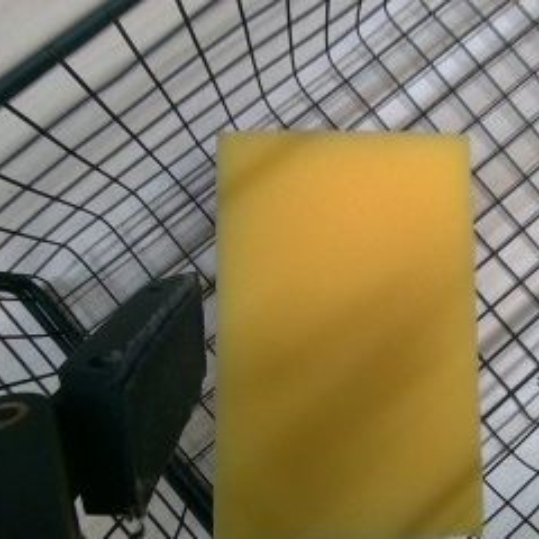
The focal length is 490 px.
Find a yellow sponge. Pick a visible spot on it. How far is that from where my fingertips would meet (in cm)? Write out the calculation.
Where the fingertips would meet: pixel (376, 302), depth ≈ 11.4 cm
Yellow sponge: pixel (349, 409), depth ≈ 12.2 cm
Ahead = object depth − fingertip depth = 12.2 − 11.4 = 0.8 cm
Right of the fingertips ≈ -0.6 cm
Down from the fingertips ≈ 2.8 cm
Total distance = √(ahead² + right² + down²) = √(0.8² + (-0.6)² + 2.8²) = 3.0 cm
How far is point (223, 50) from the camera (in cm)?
16.5
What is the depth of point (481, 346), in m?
0.161
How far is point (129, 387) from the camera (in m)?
0.064
